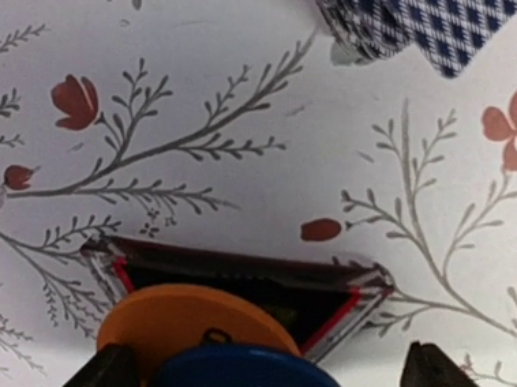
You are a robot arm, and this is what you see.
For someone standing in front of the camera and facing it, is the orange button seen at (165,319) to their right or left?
Right
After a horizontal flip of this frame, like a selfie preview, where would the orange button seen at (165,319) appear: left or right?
Right
